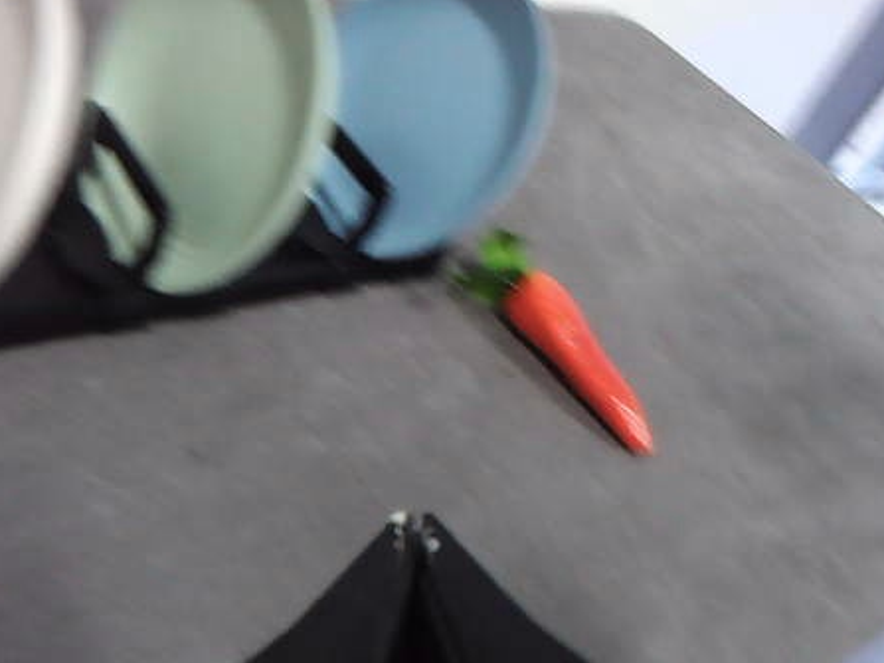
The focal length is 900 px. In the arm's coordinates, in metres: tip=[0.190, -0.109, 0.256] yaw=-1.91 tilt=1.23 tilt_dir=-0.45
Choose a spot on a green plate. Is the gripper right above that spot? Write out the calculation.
Green plate: pixel (216, 70)
Spot straight below the gripper: below the picture
Offset right in the picture ≈ -0.076 m
Offset up in the picture ≈ 0.411 m
Picture right, in the arm's axes = (cos(yaw), sin(yaw)) = (cos(-1.91), sin(-1.91)) = (-0.333, -0.943)
Picture up, in the arm's axes = (-sin(yaw), cos(yaw)) = (0.943, -0.333)
Move = offset right * picture right + offset up * picture up = -0.076 * (-0.333, -0.943) + 0.411 * (0.943, -0.333) = (0.413, -0.065) m
Target = tip + move = (0.190, -0.109) + (0.413, -0.065) = (0.603, -0.174) m
Length of the move = sqrt(0.413^2 + (-0.065)^2) = 0.418 m
Lined up (within 0.02 m)? 0.418 >= 0.02, so no
